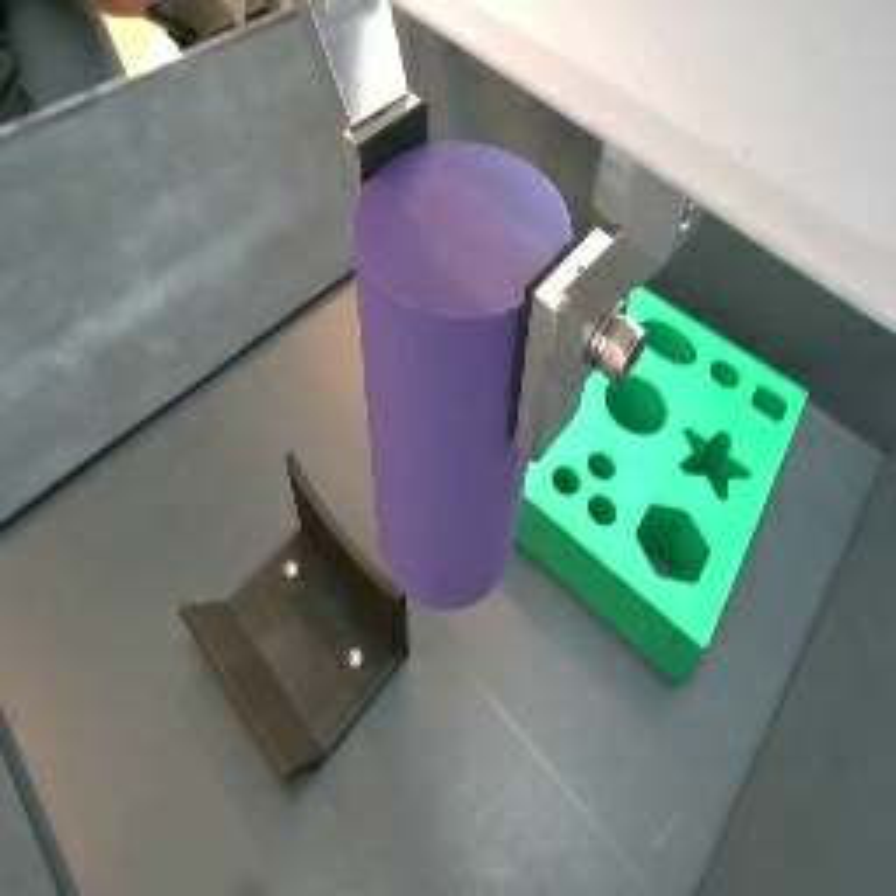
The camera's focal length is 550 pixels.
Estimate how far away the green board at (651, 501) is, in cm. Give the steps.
Real size ≈ 23.3 cm
Endpoints: (591, 602), (743, 350)
Size in pixels = √((743 - 591)² + (602 - 350)²) = 294 px
Depth = focal length × real size / size in pixels = 550 × 23.3 / 294 = 43.6 cm
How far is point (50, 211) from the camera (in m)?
0.47
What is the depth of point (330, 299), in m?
0.59
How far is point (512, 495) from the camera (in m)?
0.16
